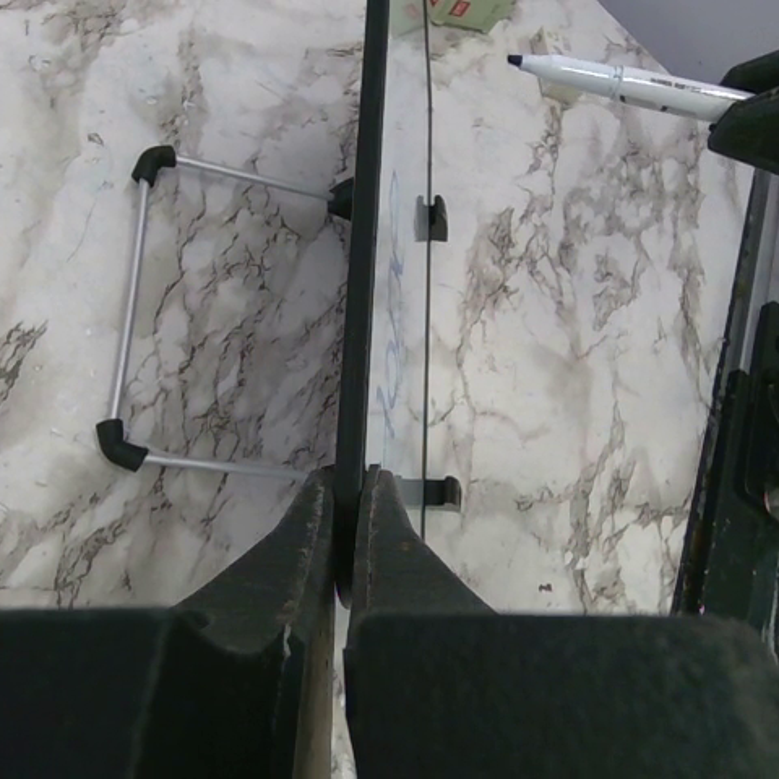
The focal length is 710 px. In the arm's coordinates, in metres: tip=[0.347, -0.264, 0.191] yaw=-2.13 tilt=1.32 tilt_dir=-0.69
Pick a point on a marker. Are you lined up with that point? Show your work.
Marker: at (649, 90)
Spot straight below the gripper: (173, 596)
Error right in the picture ≈ 0.078 m
Error up in the picture ≈ 0.122 m
Picture right, in the arm's axes = (cos(yaw), sin(yaw)) = (cos(-2.13), sin(-2.13)) = (-0.531, -0.848)
Picture up, in the arm's axes = (-sin(yaw), cos(yaw)) = (0.848, -0.531)
Move = error right * picture right + error up * picture up = 0.078 * (-0.531, -0.848) + 0.122 * (0.848, -0.531) = (0.062, -0.131) m
Goal = tip + move = (0.347, -0.264) + (0.062, -0.131) = (0.409, -0.395) m
Distance to move = sqrt(0.062^2 + (-0.131)^2) = 0.145 m
Lined up (within 0.02 m)? 0.145 >= 0.02, so no
